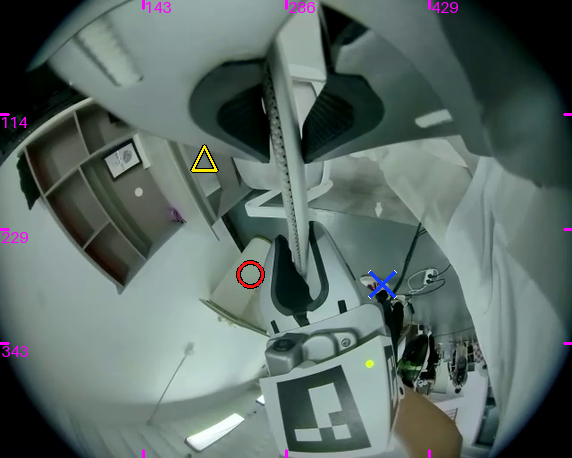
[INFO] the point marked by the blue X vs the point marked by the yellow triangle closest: The point marked by the yellow triangle
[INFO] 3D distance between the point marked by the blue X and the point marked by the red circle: 120.6 cm
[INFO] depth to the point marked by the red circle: 109.1 cm
